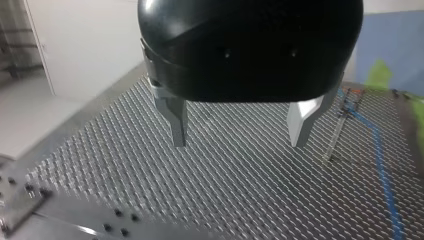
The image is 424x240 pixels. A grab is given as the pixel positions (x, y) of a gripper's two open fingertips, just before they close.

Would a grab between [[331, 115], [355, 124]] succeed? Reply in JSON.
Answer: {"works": true}

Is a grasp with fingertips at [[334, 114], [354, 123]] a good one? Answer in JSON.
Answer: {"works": true}

